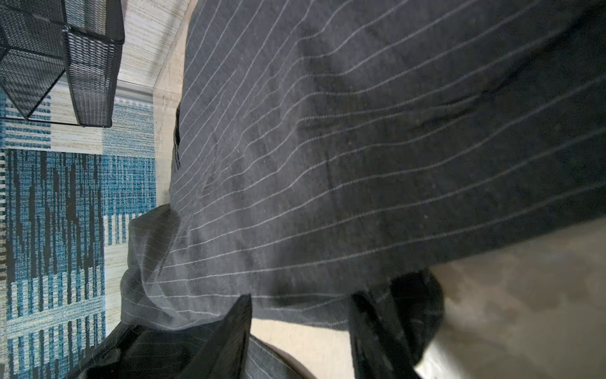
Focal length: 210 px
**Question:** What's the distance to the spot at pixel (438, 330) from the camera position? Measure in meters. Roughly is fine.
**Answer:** about 0.09m

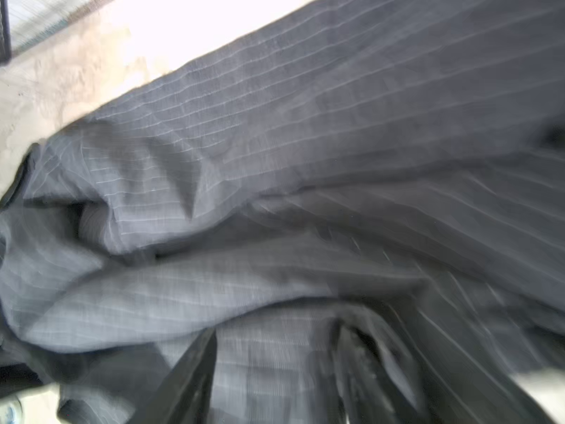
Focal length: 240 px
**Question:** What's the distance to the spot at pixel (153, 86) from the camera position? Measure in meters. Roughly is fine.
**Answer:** about 0.25m

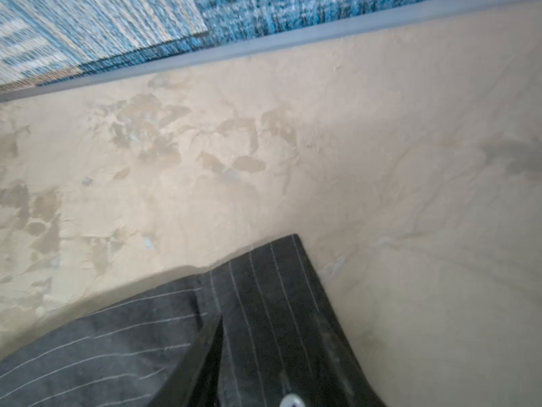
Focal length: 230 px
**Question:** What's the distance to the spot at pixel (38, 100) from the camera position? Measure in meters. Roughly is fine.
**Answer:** about 0.19m

